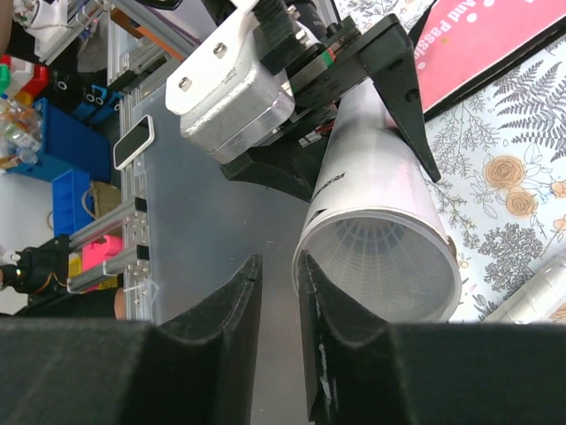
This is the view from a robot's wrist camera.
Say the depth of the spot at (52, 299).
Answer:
Looks like 827 mm.
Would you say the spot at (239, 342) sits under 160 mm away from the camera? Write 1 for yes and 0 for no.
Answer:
1
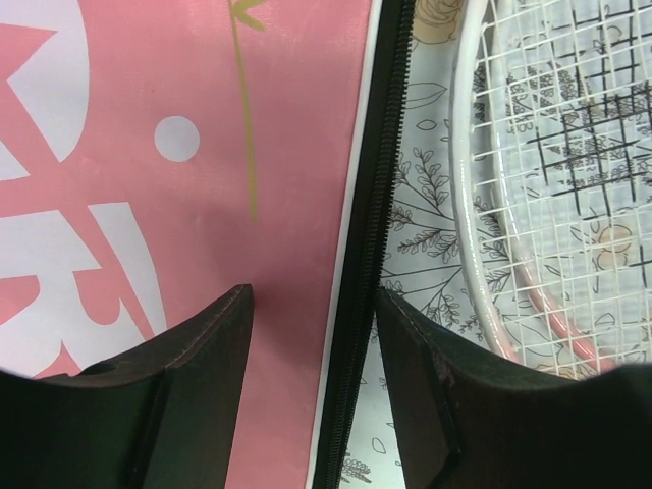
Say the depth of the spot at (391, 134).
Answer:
Looks like 134 mm.
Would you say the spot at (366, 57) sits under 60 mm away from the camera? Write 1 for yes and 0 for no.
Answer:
0
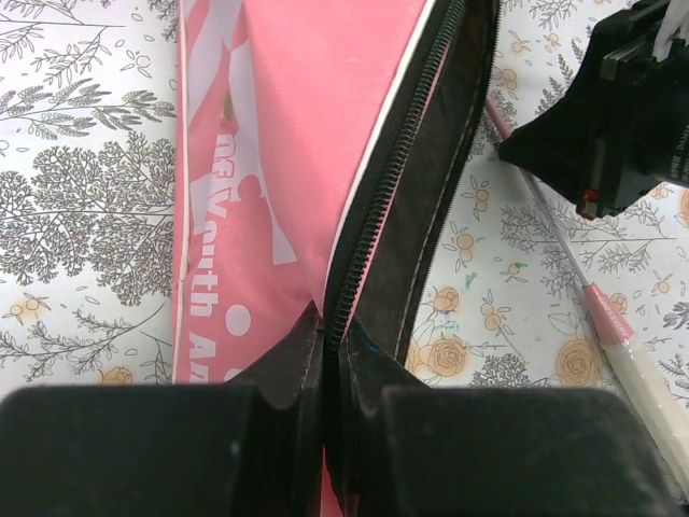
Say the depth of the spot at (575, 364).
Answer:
Looks like 312 mm.
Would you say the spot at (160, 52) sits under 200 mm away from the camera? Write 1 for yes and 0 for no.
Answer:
0
